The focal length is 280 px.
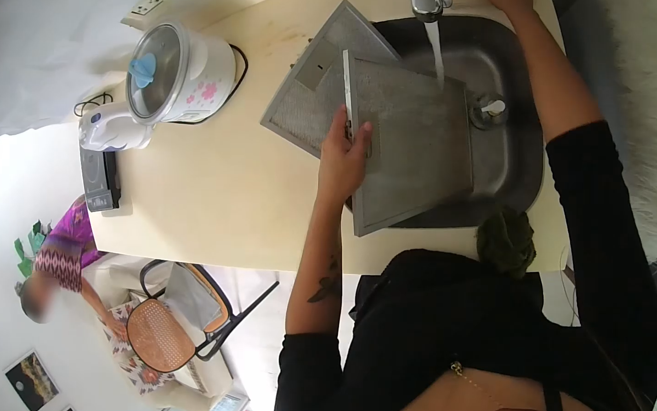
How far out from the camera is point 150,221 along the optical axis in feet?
2.456

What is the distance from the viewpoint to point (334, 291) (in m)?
0.385

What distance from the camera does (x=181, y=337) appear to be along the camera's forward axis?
4.303 feet

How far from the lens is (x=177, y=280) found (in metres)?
1.324

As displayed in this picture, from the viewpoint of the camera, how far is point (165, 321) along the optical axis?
1.309 metres

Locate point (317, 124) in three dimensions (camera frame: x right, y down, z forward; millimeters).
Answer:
(-19, -133, 453)

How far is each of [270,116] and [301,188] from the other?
0.180 meters

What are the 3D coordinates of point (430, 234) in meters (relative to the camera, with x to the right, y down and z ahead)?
(0.179, 0.050, 0.471)

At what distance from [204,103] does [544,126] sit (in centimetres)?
54.4

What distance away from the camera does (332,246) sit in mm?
360

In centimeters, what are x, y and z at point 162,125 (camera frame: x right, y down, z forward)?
(-44.2, -21.5, 63.4)

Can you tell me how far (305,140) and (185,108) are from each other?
0.764ft

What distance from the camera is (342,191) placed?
34.5cm

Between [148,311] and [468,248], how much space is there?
159.0 cm

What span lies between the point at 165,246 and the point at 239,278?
3.353ft

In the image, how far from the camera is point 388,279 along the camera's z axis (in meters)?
0.471

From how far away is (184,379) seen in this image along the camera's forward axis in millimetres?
1710
